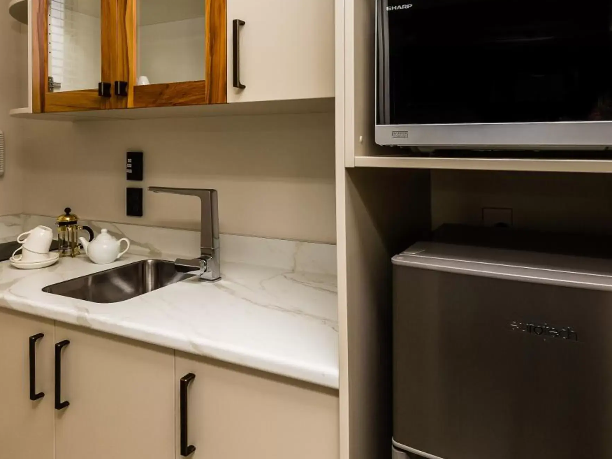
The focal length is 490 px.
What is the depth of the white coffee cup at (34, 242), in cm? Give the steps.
Edges: (10, 257), (50, 257)
Actual size ≈ 14.4 cm
Apparent size = 50 - 10 = 40 px
Distance from the camera = focal length * actual size / apparent size = 490 * 14.4 / 40 = 176.4 cm
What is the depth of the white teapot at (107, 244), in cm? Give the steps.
Edges: (79, 241), (129, 241)
Actual size ≈ 18.4 cm
Apparent size = 129 - 79 = 50 px
Distance from the camera = focal length * actual size / apparent size = 490 * 18.4 / 50 = 180.3 cm
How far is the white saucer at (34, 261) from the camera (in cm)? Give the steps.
Edges: (9, 260), (59, 260)
Actual size ≈ 17.5 cm
Apparent size = 59 - 9 = 50 px
Distance from the camera = focal length * actual size / apparent size = 490 * 17.5 / 50 = 171.5 cm
